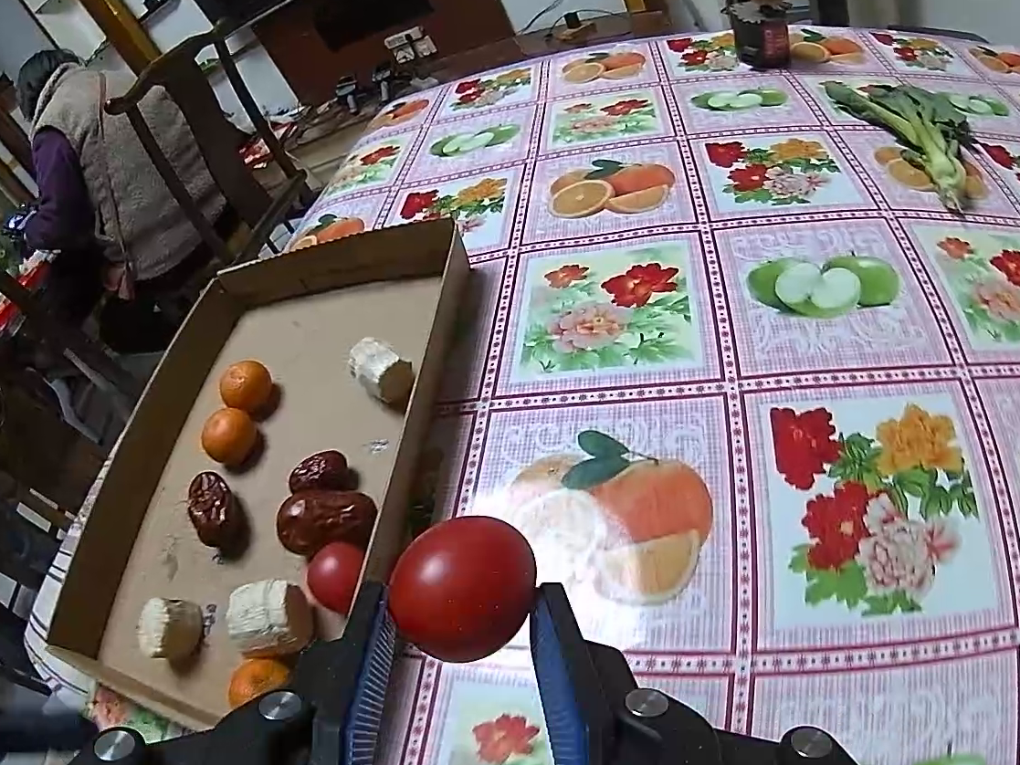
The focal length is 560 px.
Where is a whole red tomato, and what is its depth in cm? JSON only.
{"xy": [460, 590], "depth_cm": 10.7}
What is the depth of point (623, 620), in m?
0.201
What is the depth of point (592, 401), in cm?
26.2
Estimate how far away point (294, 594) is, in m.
0.236
